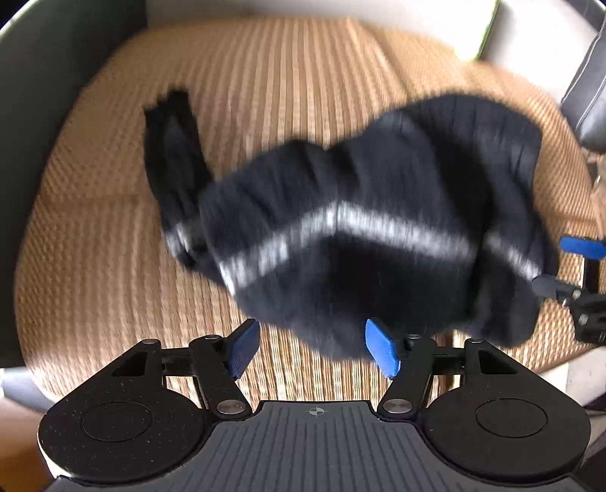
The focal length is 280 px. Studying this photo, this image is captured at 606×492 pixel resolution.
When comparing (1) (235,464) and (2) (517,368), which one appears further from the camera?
(2) (517,368)

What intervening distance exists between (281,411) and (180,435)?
25mm

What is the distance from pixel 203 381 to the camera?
6.9cm

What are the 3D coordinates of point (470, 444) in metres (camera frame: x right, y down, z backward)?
(0.034, 0.040, -0.041)

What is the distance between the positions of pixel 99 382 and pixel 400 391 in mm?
84

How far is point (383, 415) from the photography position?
5.7cm

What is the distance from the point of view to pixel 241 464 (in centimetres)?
4.2

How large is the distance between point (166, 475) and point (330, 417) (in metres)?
0.039

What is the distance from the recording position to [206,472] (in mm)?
38

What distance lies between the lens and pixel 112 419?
4.5 cm

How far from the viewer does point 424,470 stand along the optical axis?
0.038 metres

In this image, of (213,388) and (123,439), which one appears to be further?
(213,388)

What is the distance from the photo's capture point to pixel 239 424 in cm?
5.4

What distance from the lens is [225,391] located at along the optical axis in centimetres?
6.5

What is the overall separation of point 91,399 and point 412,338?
0.107 metres

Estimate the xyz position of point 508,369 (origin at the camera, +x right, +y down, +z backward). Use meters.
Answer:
(0.064, 0.037, -0.068)
